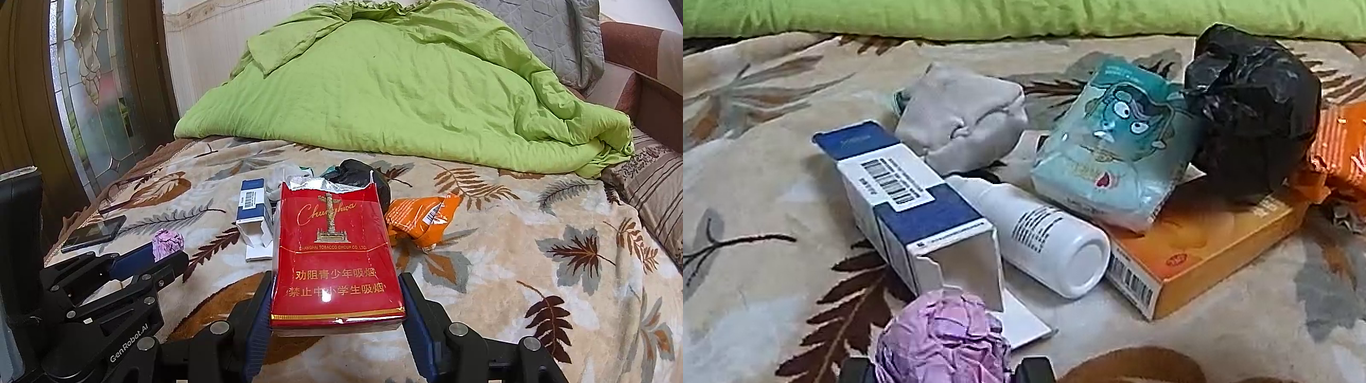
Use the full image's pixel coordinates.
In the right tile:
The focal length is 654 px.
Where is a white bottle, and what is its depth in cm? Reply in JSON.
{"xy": [1041, 236], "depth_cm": 24.7}
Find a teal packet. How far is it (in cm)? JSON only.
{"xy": [1116, 143], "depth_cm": 25.4}
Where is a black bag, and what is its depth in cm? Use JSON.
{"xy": [1255, 111], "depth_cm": 21.4}
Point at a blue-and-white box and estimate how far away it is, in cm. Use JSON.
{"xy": [902, 213], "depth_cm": 24.9}
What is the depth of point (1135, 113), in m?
0.26
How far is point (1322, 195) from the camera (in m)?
0.24
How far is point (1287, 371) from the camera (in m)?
0.21
